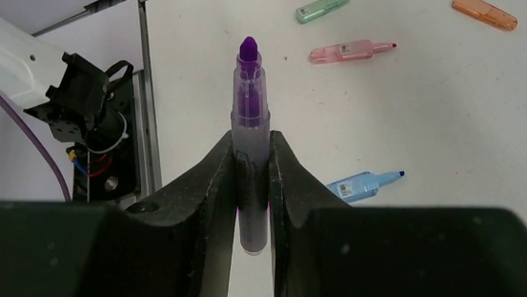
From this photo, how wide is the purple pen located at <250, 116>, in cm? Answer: 1.1 cm
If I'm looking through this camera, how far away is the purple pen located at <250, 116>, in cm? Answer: 10.3 cm
